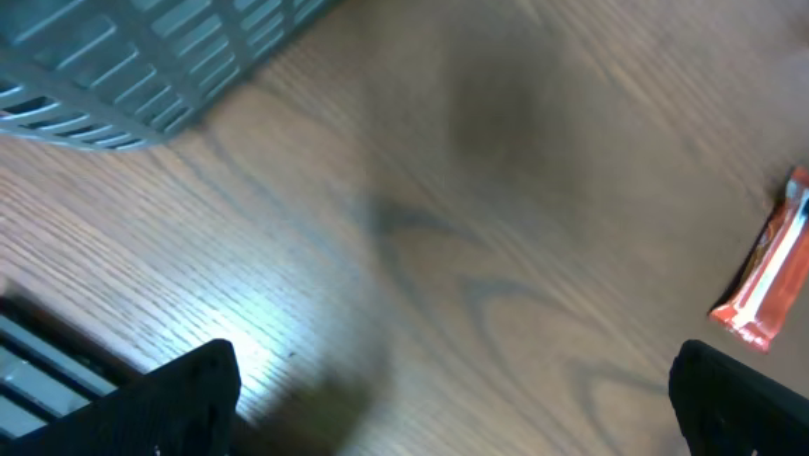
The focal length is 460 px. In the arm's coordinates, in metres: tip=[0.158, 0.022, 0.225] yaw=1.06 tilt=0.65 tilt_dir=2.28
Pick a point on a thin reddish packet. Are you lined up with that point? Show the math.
Thin reddish packet: pixel (752, 313)
Going straight down, the gripper lands at: (365, 297)
Error right in the picture ≈ 0.320 m
Error up in the picture ≈ -0.016 m
Picture right, in the arm's axes = (cos(yaw), sin(yaw)) = (cos(1.06), sin(1.06)) = (0.489, 0.872)
Picture up, in the arm's axes = (-sin(yaw), cos(yaw)) = (-0.872, 0.489)
Move = error right × picture right + error up × picture up = 0.320 × (0.489, 0.872) + (-0.016) × (-0.872, 0.489) = (0.170, 0.271) m
Goal = tip + move = (0.158, 0.022) + (0.170, 0.271) = (0.328, 0.293) m
Distance to move = √(0.170² + 0.271²) = 0.320 m
Lined up (within 0.02 m)? 0.320 ≥ 0.02, so no
